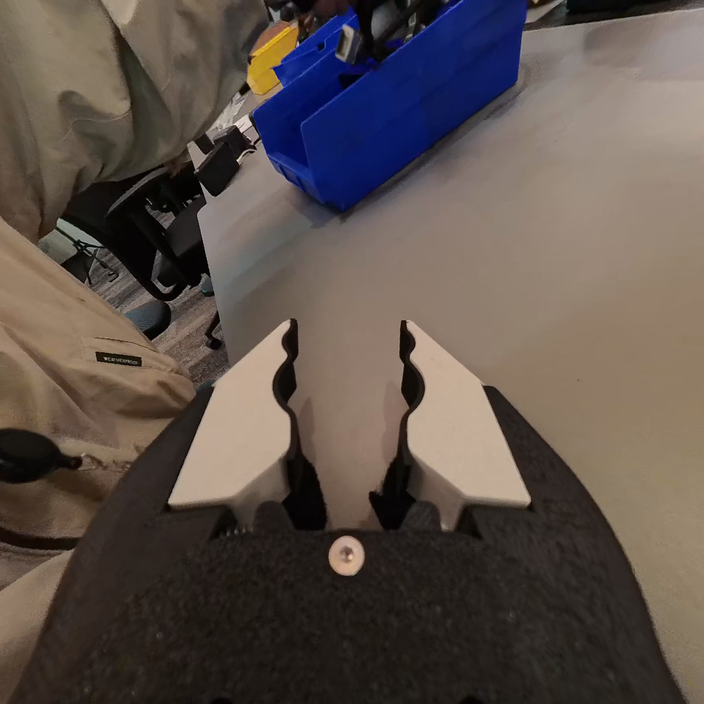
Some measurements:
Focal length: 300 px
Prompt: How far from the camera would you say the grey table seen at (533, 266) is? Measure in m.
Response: Maybe 0.209 m.

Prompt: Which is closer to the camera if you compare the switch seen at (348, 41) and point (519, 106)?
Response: The switch seen at (348, 41) sits closer.

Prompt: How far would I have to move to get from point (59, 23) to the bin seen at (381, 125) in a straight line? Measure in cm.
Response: My estimate is 27.6 cm.

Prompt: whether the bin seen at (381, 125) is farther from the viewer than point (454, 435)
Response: yes

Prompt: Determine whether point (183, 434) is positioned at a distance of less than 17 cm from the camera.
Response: yes

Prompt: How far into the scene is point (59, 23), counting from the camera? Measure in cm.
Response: Looks like 23.5 cm.

